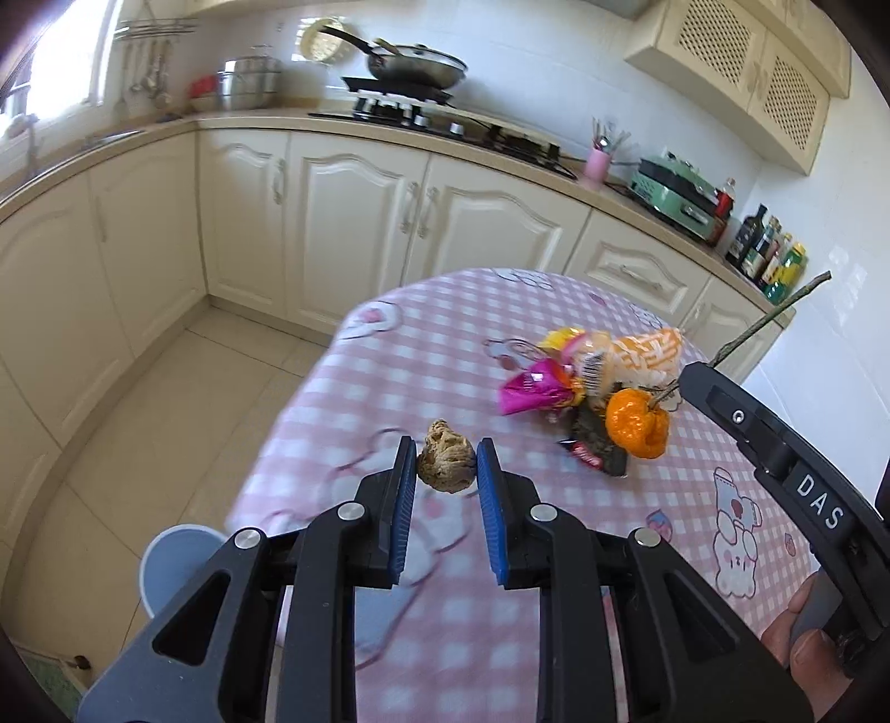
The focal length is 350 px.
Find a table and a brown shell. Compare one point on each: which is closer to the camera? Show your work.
Table: pixel (390, 356), depth: about 24.7 cm
Brown shell: pixel (446, 464), depth: about 12.3 cm
Compare the depths: 12.3 < 24.7
Closer to the camera: brown shell
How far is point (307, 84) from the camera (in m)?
1.04
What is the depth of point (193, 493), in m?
0.70
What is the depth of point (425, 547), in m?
0.15
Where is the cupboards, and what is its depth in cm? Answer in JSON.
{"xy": [334, 222], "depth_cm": 88.4}
